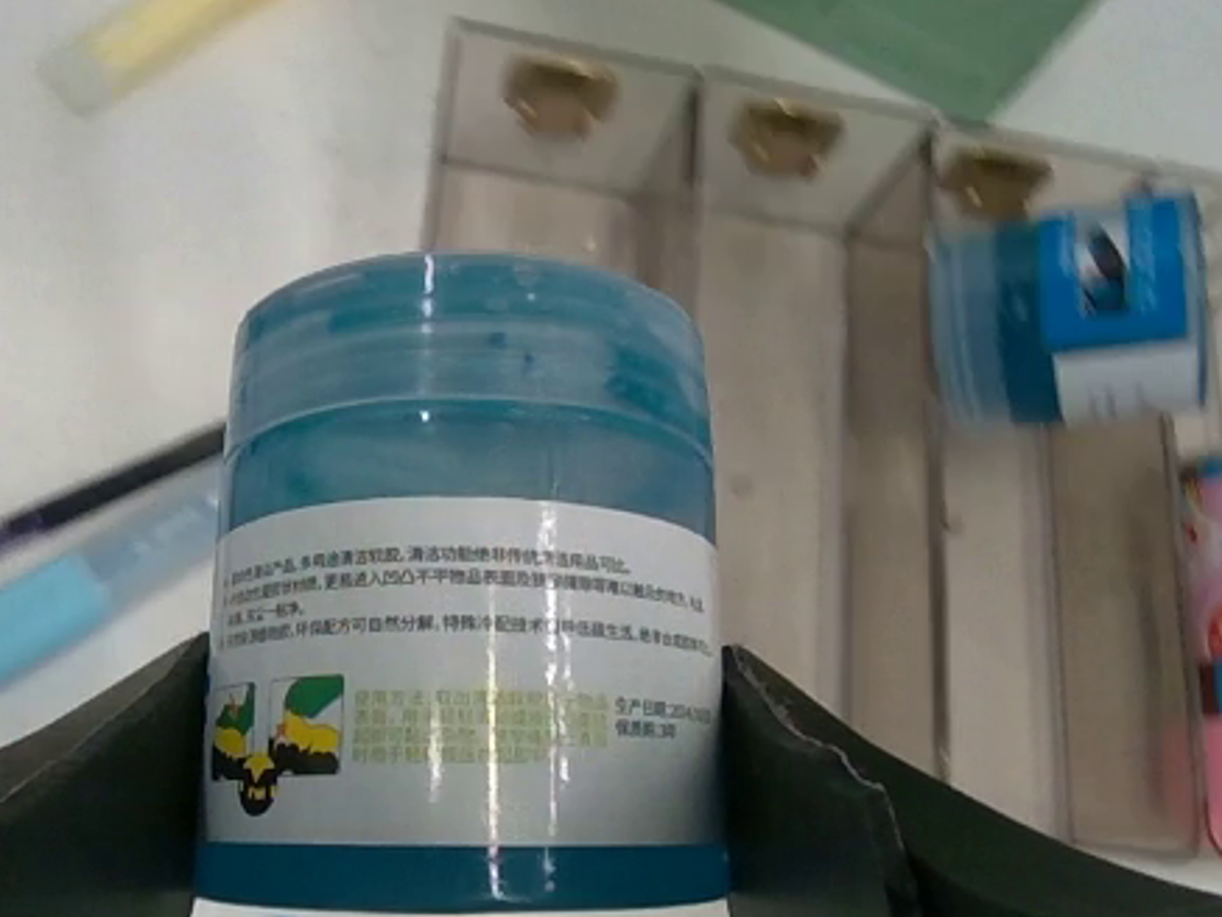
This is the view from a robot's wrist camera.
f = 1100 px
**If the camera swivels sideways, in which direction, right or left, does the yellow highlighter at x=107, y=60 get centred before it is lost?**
left

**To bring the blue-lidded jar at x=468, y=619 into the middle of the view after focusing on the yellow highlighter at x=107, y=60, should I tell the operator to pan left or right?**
right

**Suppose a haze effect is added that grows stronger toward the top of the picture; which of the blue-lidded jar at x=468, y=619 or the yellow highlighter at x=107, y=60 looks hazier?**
the yellow highlighter

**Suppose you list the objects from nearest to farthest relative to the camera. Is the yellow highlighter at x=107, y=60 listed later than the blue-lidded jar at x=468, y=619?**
yes

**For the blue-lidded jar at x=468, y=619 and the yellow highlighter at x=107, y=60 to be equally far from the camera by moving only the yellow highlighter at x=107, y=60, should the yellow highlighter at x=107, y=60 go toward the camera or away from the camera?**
toward the camera

